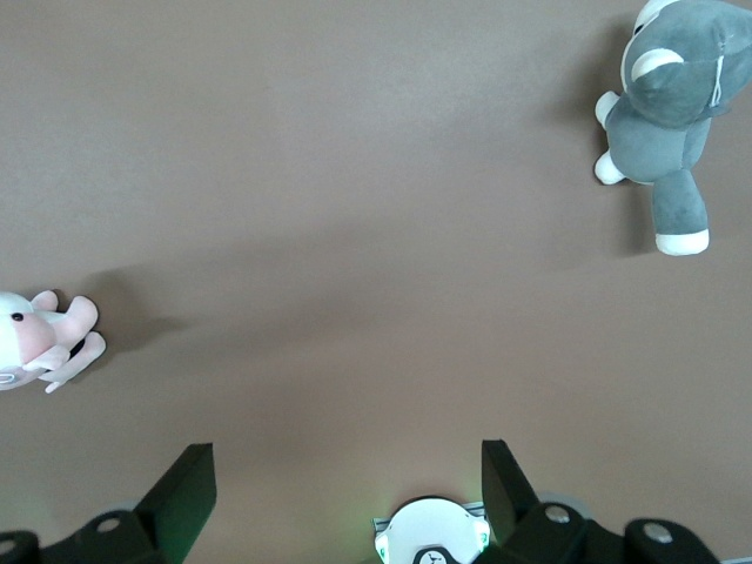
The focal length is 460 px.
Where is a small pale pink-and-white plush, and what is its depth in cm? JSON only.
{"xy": [28, 340], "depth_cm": 51.7}
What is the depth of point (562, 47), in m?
0.545
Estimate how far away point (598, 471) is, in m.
0.713
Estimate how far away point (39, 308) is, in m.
0.610
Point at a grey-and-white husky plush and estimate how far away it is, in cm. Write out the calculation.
Position in the image: (670, 129)
Opposite edges: (597, 102), (709, 131)
Span in pixels = sqrt((709 - 597)^2 + (131 - 102)^2) = 116 px
Physical span: about 12.3 cm
Depth = focal length * physical span / span in pixels = 460 * 12.3 / 116 = 48.8 cm
